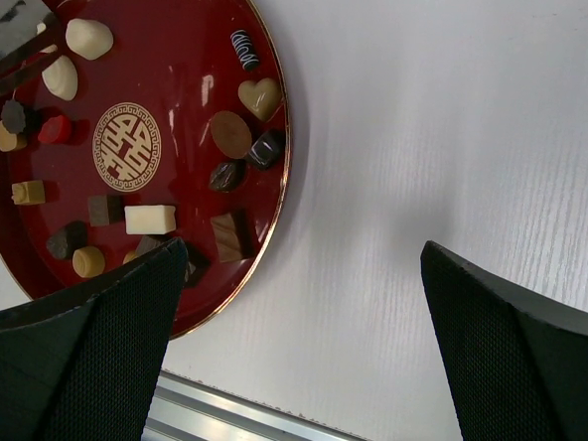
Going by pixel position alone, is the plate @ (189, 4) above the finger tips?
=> Yes.
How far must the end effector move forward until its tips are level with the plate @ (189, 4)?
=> 21 cm.
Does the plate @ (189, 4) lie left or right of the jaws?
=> Left.
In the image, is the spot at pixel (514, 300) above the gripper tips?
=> No.
